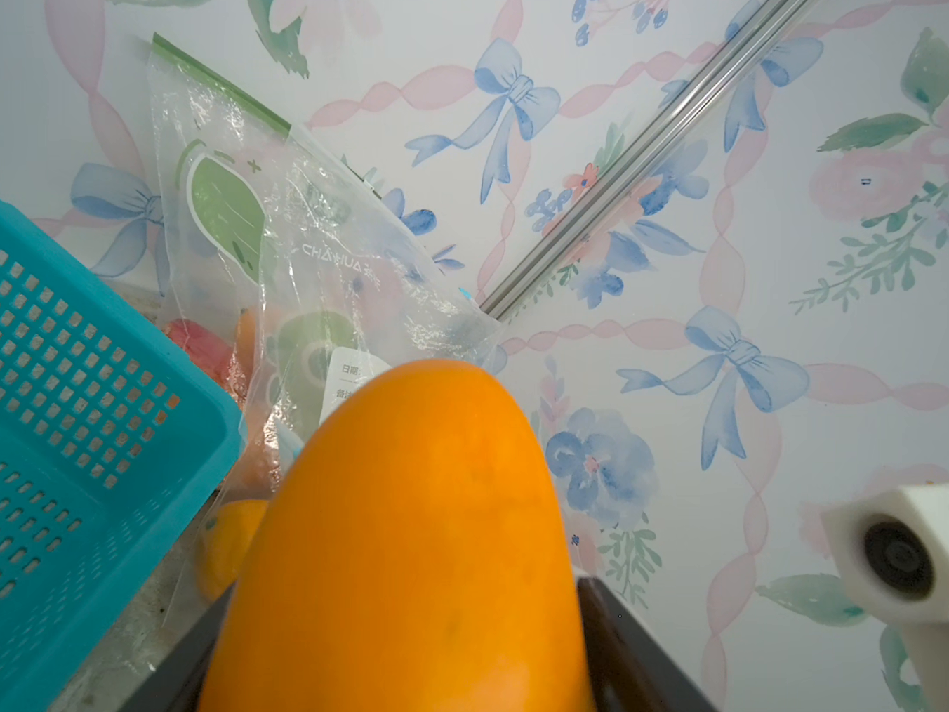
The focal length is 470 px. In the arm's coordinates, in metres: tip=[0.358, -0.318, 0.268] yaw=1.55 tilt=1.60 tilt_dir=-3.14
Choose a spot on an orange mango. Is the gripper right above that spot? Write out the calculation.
Orange mango: at (399, 543)
Spot straight below the gripper: (420, 596)
Offset right in the picture ~ -0.023 m
Offset up in the picture ~ -0.016 m, after correcting for the viewing angle (in raw pixels, the point is above the landing spot)
Picture right, in the arm's axes = (cos(yaw), sin(yaw)) = (cos(1.55), sin(1.55)) = (0.021, 1.000)
Picture up, in the arm's axes = (-sin(yaw), cos(yaw)) = (-1.000, 0.021)
Move = offset right * picture right + offset up * picture up = -0.023 * (0.021, 1.000) + (-0.016) * (-1.000, 0.021) = (0.016, -0.023) m
Goal = tip + move = (0.358, -0.318) + (0.016, -0.023) = (0.374, -0.341) m
Length of the move = sqrt(0.016**2 + (-0.023)**2) = 0.028 m
Lined up (within 0.02 m)? 0.028 >= 0.02, so no
